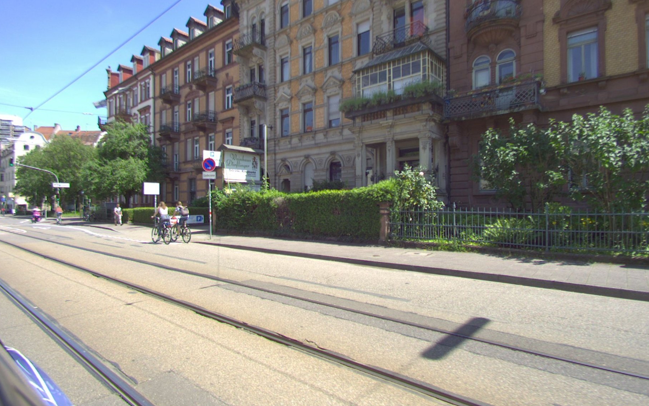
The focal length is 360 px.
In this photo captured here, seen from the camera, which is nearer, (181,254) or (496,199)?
(181,254)

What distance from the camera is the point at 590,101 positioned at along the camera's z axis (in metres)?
13.4

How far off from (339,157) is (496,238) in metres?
12.4

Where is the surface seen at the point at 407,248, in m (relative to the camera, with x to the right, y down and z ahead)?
(2.60, 1.37, 11.12)

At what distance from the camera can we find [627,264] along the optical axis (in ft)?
25.7

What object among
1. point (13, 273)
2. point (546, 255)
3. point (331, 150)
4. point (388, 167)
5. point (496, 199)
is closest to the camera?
point (13, 273)

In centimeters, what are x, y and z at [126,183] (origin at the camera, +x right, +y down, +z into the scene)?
(-1785, -169, 3189)

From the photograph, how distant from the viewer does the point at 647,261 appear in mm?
7923

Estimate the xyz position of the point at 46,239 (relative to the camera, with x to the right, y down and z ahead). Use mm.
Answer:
(-12973, 1633, 16452)

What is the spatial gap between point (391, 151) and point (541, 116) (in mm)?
6198

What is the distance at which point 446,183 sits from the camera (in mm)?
17001

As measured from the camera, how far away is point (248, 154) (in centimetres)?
2053

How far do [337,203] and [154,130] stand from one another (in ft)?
100

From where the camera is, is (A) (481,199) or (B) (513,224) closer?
(B) (513,224)

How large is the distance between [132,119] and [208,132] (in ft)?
52.8

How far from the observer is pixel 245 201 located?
56.5ft

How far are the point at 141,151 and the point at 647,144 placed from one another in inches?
1307

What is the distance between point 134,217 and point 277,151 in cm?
1265

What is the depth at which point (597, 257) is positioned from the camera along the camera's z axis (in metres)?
8.56

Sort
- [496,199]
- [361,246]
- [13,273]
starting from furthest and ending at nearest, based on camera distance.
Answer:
[496,199]
[361,246]
[13,273]

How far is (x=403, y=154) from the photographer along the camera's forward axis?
18449 mm

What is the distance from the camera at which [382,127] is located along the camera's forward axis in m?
17.0

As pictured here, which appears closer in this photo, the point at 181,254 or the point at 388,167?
the point at 181,254
